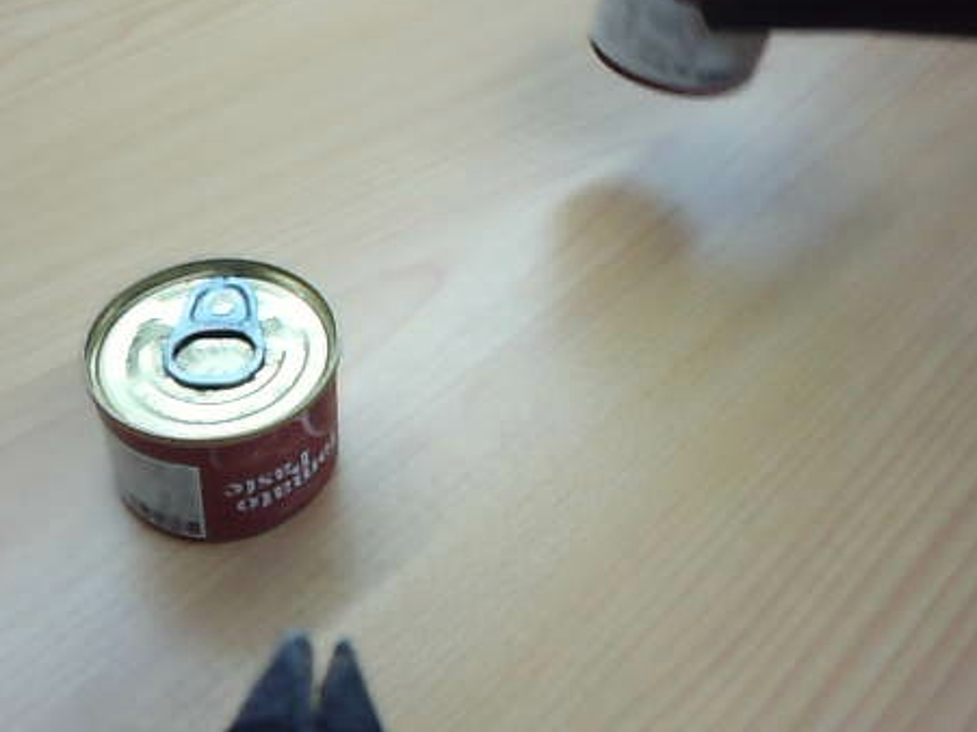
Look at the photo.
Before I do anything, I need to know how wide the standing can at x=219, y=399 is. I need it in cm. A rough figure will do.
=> Approx. 5 centimeters
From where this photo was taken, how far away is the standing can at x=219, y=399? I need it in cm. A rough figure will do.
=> Approx. 20 centimeters
